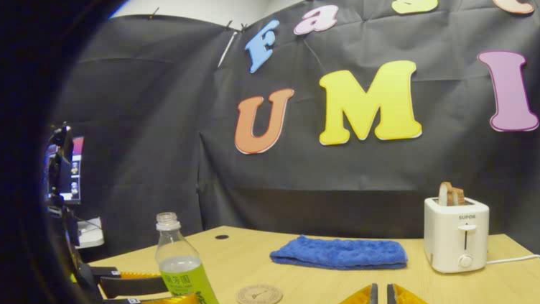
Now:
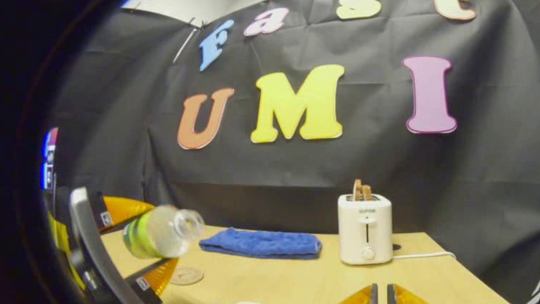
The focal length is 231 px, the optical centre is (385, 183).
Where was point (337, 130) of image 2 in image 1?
[417, 129]
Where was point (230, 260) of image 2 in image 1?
[309, 274]
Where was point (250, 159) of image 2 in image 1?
[321, 162]
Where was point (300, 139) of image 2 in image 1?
[376, 139]
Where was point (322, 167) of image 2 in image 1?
[402, 169]
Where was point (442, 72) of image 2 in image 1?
[519, 67]
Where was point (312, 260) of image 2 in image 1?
[400, 270]
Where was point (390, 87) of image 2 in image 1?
[467, 83]
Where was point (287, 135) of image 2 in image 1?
[361, 136]
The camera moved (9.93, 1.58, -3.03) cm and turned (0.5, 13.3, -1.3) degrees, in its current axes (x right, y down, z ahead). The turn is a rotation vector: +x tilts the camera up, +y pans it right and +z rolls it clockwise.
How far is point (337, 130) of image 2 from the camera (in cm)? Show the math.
Match in image 1: (417, 129)
Lens distortion: too large to triangulate
Depth ≈ 73.8 cm
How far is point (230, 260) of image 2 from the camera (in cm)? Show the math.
Match in image 1: (309, 274)
Lens distortion: too large to triangulate
Depth ≈ 45.8 cm
